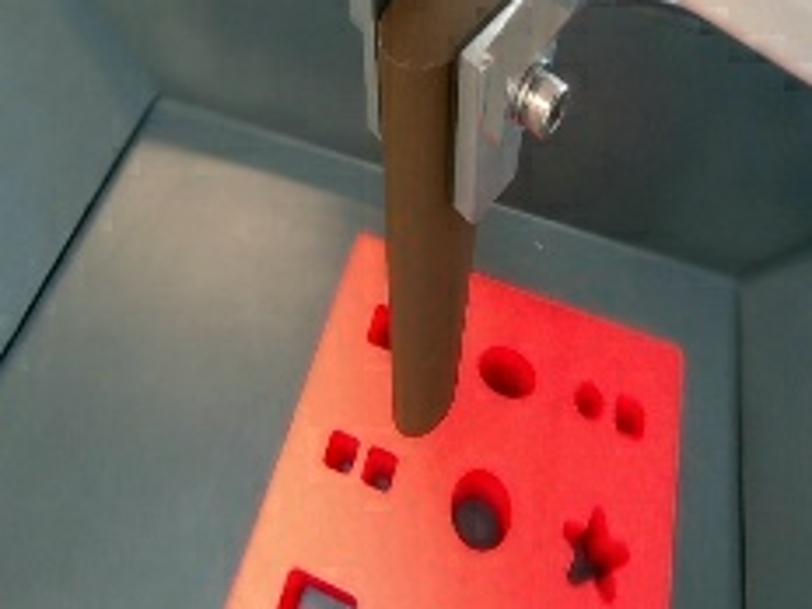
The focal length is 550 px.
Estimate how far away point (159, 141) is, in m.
0.501
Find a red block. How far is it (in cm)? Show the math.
Position in the image: (516, 554)
Edge pixels: (277, 463), (671, 598)
Span in the image = √((671 − 277)² + (598 − 463)²) = 416 px
Real span ≈ 23.1 cm
Distance = focal length × real span / span in the image = 550 × 23.1 / 416 = 30.5 cm
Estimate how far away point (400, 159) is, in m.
0.131
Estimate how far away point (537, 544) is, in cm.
31.0
